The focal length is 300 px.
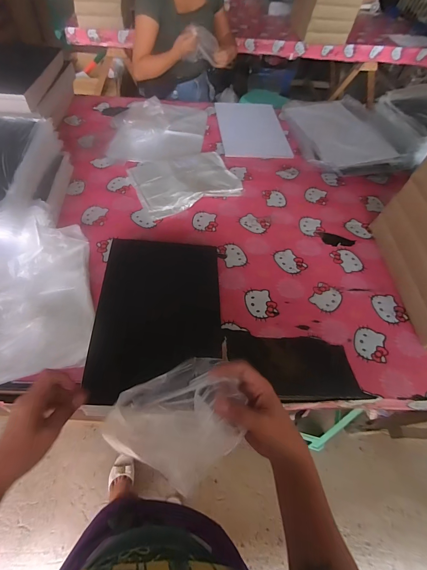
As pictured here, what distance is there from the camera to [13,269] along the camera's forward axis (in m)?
0.682

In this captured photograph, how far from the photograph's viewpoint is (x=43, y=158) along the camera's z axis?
0.817 m

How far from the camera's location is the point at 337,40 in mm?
2076

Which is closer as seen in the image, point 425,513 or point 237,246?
point 237,246

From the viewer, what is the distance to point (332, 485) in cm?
146.4

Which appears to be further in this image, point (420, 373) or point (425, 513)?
point (425, 513)

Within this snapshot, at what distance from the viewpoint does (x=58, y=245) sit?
71.8 cm

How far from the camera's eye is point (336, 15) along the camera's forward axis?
193.7cm

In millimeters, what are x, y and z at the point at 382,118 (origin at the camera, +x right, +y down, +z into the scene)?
(632, -639, 1206)

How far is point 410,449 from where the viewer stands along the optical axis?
1.533 metres

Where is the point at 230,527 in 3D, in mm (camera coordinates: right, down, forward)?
(58, 973, 1276)

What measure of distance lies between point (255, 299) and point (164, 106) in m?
0.983

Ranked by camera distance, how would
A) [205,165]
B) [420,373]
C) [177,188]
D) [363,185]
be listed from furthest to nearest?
[363,185] → [205,165] → [177,188] → [420,373]

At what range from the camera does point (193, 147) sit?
1114 millimetres

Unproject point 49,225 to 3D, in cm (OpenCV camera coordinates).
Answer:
(-44.6, -16.3, 77.0)

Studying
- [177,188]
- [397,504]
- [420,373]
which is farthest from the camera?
[397,504]

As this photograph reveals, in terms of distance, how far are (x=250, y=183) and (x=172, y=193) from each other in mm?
291

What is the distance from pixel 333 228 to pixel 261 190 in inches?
10.29

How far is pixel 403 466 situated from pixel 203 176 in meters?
1.572

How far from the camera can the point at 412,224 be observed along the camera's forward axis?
80.2cm

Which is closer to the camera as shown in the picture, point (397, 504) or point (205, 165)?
point (205, 165)

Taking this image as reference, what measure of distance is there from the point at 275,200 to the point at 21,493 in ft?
4.938

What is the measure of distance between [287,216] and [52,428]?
0.843m
